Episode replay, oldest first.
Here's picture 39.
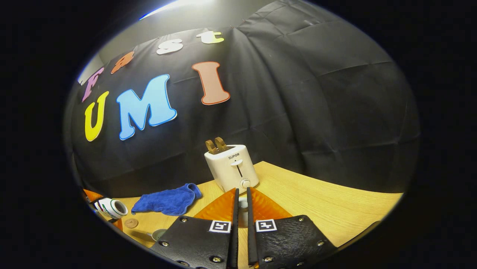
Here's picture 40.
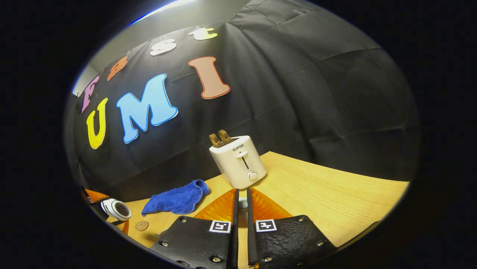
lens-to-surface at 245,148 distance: 13.0 inches
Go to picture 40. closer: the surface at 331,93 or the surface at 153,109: the surface at 331,93
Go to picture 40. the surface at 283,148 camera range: 22.7 inches
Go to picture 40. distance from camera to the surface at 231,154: 12.6 inches
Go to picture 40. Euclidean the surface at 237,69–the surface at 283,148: 22.8 inches
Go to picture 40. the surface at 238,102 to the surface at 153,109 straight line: 17.6 inches
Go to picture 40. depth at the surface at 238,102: 24.2 inches
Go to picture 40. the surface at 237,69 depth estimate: 24.0 inches
